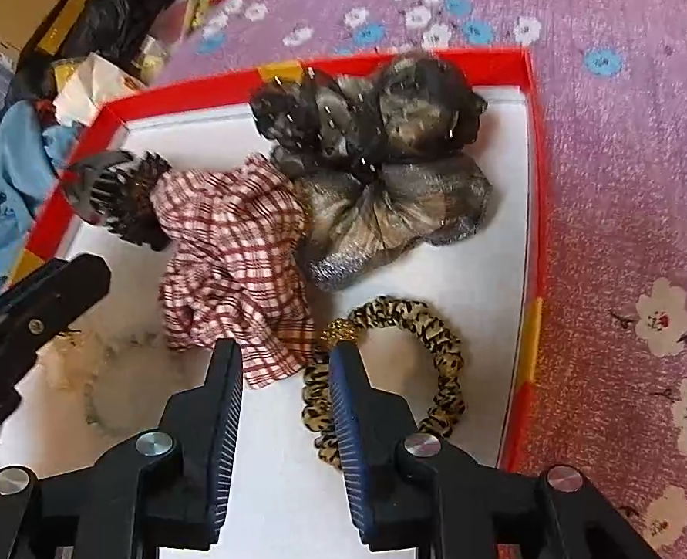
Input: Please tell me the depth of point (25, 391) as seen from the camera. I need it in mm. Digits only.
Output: 219
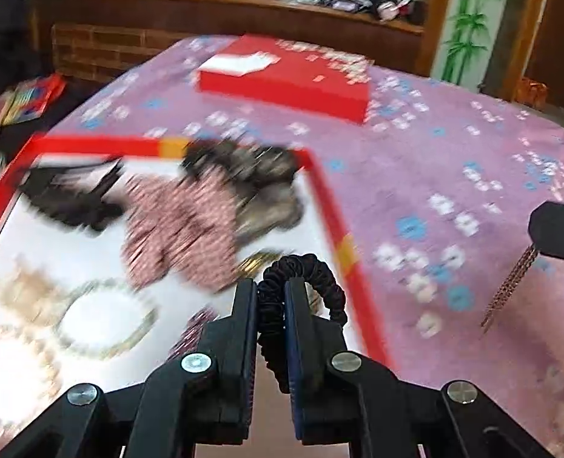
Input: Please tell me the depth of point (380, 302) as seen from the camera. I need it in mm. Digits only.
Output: 252
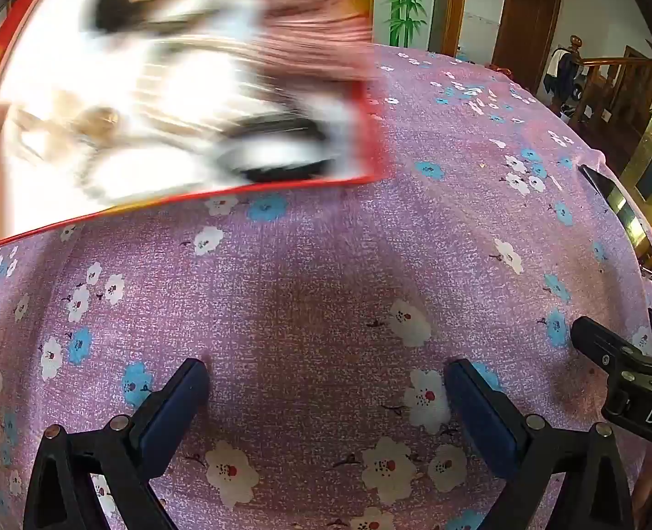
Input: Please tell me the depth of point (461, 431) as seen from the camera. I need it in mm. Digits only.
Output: 92
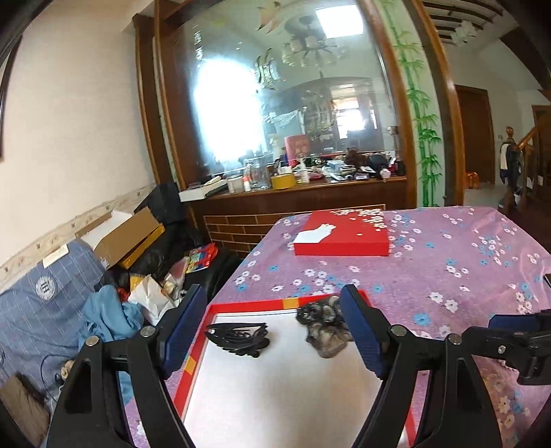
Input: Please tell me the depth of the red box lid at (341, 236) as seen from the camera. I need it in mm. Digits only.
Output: 504
